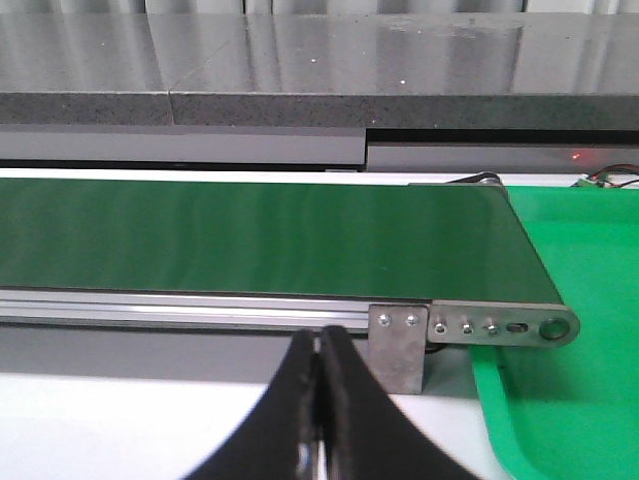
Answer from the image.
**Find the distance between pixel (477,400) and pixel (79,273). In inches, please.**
I'd say 10.3 inches.

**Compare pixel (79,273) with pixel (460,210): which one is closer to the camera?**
Pixel (79,273) is closer to the camera.

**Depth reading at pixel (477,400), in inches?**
About 12.3 inches from the camera.

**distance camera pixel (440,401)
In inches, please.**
It's roughly 12.4 inches from the lens.

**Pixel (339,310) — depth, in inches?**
11.6 inches from the camera.

